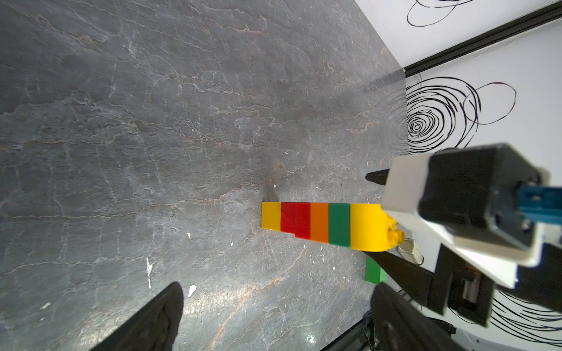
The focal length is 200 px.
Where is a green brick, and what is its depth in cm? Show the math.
Position in the image: (338, 210)
Opposite edges: (328, 225), (349, 225)
Size in the image = 349 - 328 = 21 px
Real size ~ 1.7 cm
Distance from the camera = focal length * real size / size in the image = 200 * 1.7 / 21 = 16.2 cm
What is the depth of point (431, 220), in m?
0.079
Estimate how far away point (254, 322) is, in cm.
23.9
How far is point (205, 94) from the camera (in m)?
0.217
